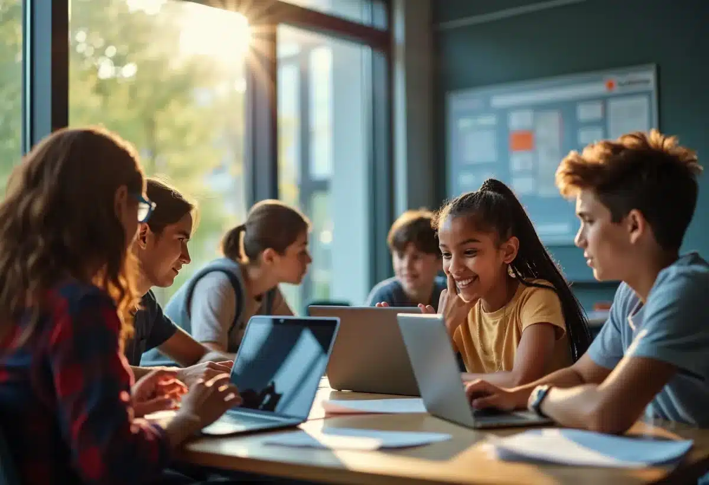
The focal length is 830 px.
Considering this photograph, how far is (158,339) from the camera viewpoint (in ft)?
7.72

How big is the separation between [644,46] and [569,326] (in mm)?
2770

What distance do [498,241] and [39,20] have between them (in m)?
2.09

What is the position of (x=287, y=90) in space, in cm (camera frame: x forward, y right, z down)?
(490, -40, -90)

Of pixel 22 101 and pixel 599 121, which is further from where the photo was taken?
pixel 599 121

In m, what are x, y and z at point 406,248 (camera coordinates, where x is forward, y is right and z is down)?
(3.47, 0.22, 0.03)

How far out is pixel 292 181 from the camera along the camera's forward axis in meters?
4.82

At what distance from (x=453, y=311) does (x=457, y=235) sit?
215mm

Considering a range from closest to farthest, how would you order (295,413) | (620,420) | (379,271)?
(620,420) < (295,413) < (379,271)

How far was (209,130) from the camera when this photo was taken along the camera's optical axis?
4.45 m

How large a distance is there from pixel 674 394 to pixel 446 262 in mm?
819

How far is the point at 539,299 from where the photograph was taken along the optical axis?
200 centimetres

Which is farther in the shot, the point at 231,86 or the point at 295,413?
the point at 231,86

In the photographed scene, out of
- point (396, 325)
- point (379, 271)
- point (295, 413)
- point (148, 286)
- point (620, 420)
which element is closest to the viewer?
point (620, 420)

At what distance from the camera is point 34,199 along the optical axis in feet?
4.36

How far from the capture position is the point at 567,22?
179 inches

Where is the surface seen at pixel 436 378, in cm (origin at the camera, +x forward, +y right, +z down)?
(154, 15, 25)

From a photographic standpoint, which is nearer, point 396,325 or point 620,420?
point 620,420

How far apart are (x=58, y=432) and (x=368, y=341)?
822 millimetres

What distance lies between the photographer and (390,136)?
5016mm

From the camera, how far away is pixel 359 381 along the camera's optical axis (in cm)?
196

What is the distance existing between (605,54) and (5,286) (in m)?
3.82

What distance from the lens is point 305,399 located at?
1563mm
